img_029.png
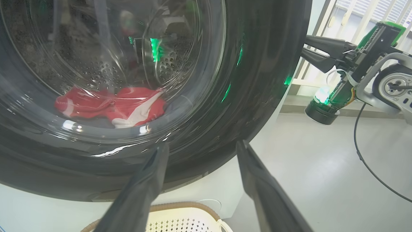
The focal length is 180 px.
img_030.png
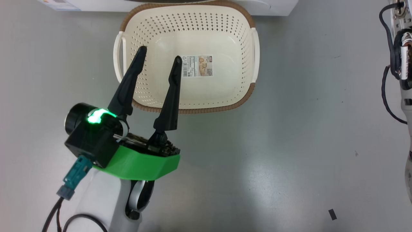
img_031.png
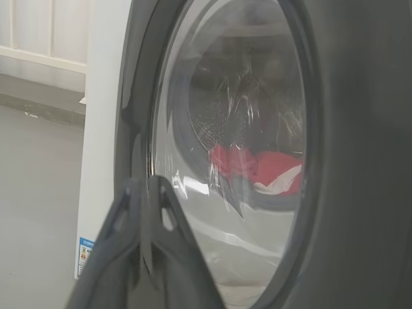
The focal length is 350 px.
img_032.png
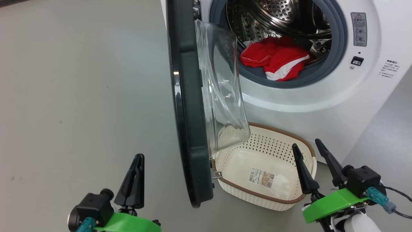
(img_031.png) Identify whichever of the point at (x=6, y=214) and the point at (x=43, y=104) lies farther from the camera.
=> the point at (x=43, y=104)
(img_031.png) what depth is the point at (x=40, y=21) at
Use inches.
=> 56.7 in
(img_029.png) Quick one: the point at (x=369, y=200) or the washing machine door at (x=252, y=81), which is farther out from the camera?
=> the point at (x=369, y=200)
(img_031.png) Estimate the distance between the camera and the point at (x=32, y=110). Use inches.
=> 57.0 in
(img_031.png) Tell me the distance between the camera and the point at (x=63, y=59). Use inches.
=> 59.2 in
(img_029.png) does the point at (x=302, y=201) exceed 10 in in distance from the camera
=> yes
